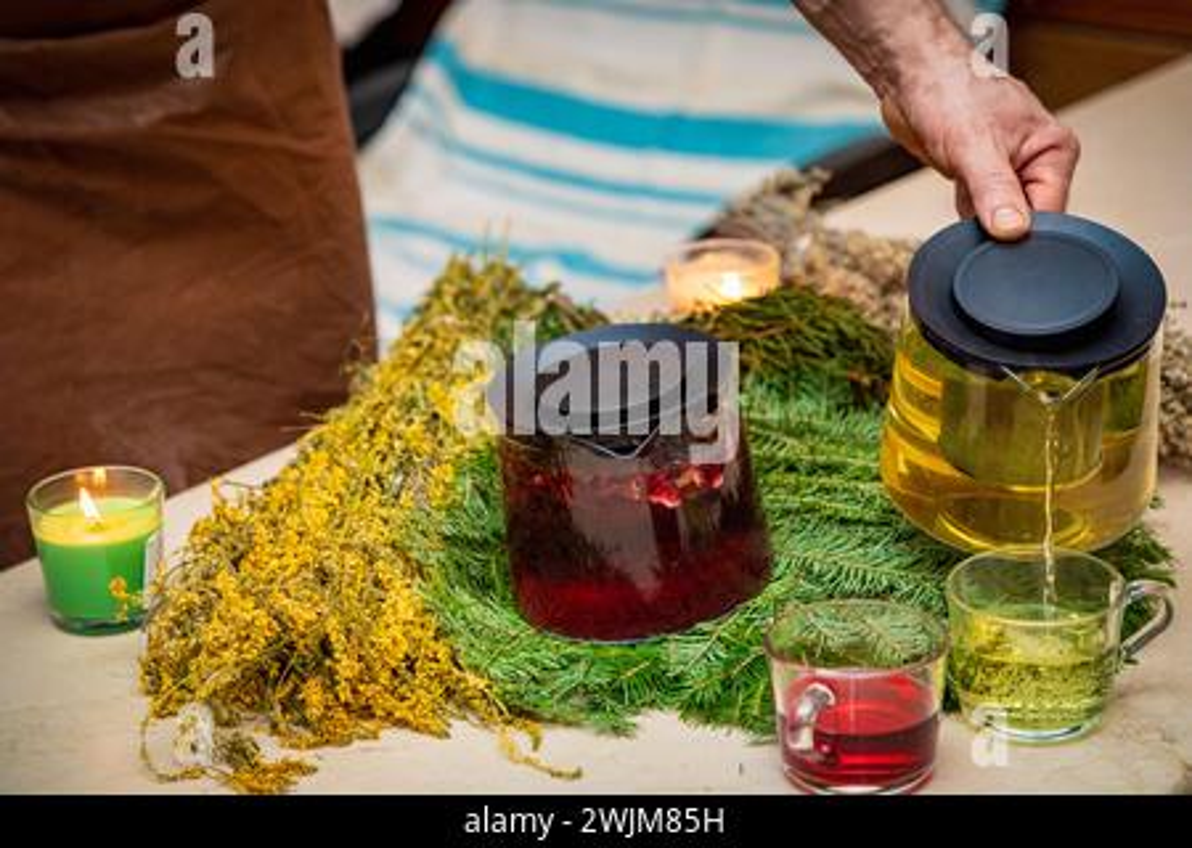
Prompt: How far back from the lens is the tea light candle at (96, 544)? Tell me briefly.
Response: Maybe 167cm.

Prompt: How far does the camera sit from the dried yellow flower bunch? Answer in a sentence.
Response: Its depth is about 163cm.

Prompt: Guess how far point (292, 565) is from the lens. Tell me briefly.
Response: 162cm.

Prompt: Please determine how far apart the glass jar of red liquid at (629, 483) and the dried yellow flower bunch at (337, 557) are. Answer in a sentence.
Response: That's roughly 17cm.

Prompt: distance camera the glass jar of red liquid at (629, 483)
Tell me briefly.
Response: Close to 157cm.

